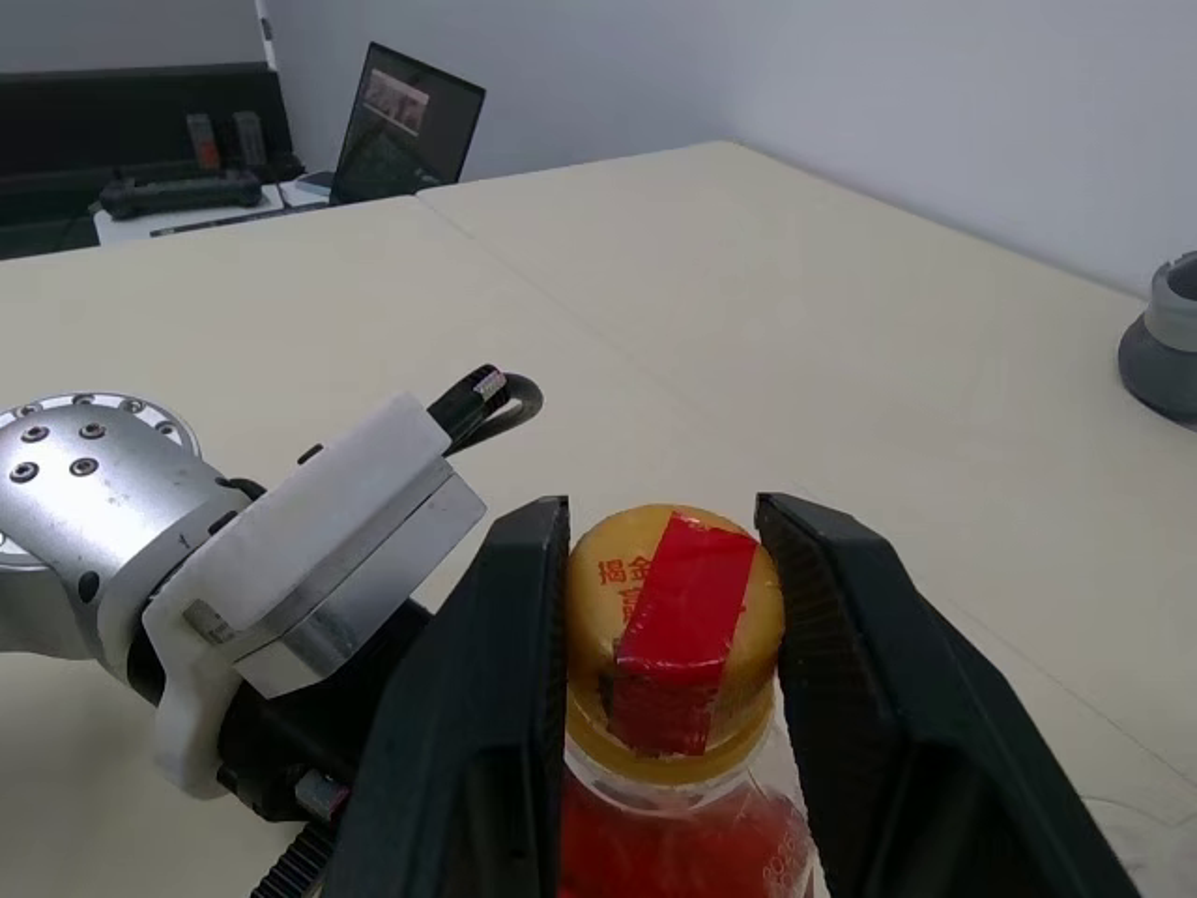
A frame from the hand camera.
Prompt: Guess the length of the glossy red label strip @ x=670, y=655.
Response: 2.6 cm.

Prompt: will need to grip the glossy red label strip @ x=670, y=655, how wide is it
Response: 1.1 cm.

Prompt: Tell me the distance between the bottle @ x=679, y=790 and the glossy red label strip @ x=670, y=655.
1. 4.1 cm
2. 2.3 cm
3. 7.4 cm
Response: 2

